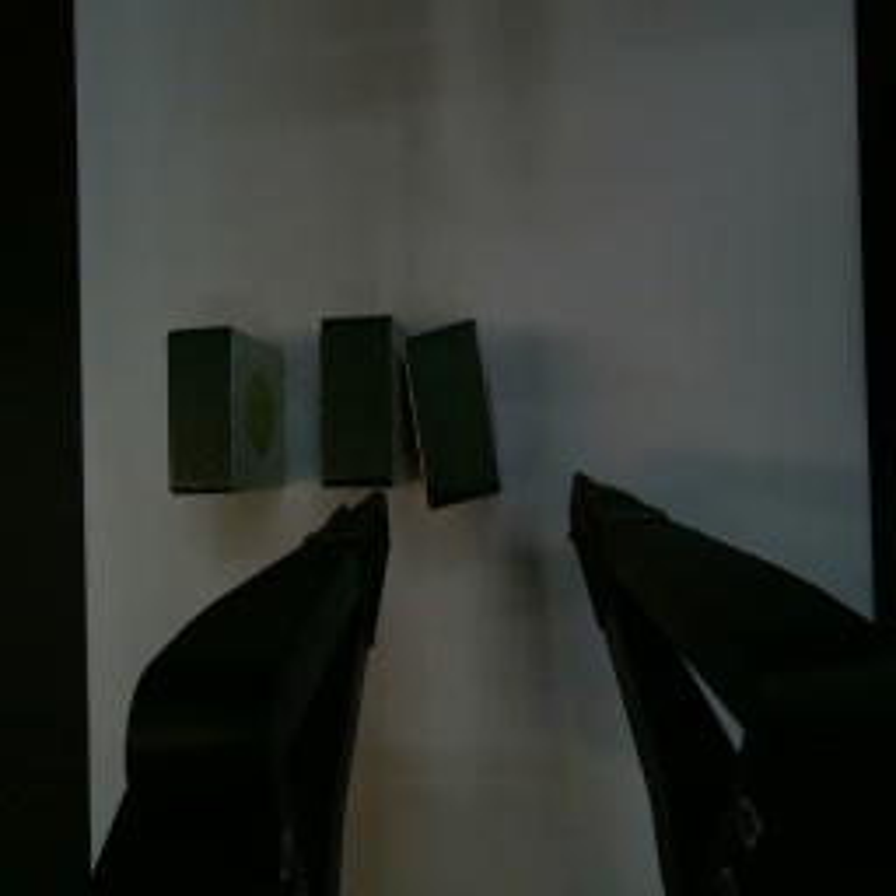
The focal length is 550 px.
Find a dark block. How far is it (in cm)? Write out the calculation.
Pixel: (449, 390)
Edge pixels: (418, 419), (487, 409)
Span in pixels = √((487 − 418)² + (419 − 409)²) = 70 px
Physical span ≈ 1.9 cm
Distance = focal length × physical span ÷ span in pixels = 550 × 1.9 ÷ 70 = 14.9 cm
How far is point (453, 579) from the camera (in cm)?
18.0
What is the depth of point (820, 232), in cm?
16.8
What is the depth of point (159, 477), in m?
0.193
